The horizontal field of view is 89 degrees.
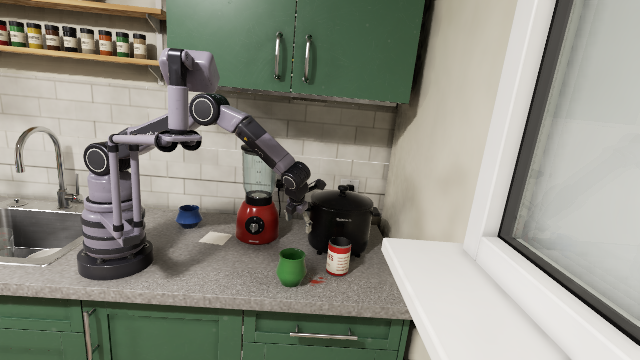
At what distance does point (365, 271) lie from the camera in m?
1.132

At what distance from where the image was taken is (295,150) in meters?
1.464

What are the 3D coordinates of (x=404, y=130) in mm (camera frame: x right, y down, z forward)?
(336, -197, 1305)

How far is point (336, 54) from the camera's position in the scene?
1.058 metres

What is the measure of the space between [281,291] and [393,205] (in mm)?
622

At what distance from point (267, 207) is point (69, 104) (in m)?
0.971

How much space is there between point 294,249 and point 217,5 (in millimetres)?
794

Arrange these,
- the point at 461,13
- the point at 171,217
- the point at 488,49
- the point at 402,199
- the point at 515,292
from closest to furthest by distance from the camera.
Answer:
1. the point at 515,292
2. the point at 488,49
3. the point at 461,13
4. the point at 402,199
5. the point at 171,217

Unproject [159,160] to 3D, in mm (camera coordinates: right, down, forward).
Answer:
(-713, -87, 1458)

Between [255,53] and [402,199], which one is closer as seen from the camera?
[255,53]

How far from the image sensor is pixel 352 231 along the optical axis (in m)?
1.175

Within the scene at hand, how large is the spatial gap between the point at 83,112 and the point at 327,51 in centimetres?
109.3

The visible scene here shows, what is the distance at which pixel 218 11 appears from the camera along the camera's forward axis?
3.333ft

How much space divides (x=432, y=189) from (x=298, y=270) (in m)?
0.466

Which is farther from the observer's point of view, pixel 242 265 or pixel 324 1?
pixel 242 265

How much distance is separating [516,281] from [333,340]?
71.0 cm

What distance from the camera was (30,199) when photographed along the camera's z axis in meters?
1.472

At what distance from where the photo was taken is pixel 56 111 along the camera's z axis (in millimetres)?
1392

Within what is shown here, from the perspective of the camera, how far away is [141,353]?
1.026 meters

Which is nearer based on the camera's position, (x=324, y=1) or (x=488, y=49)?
(x=488, y=49)

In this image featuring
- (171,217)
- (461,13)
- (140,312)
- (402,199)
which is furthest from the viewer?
(171,217)

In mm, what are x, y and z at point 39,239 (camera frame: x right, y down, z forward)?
(-1187, 252, 1389)

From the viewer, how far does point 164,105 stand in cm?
139.8
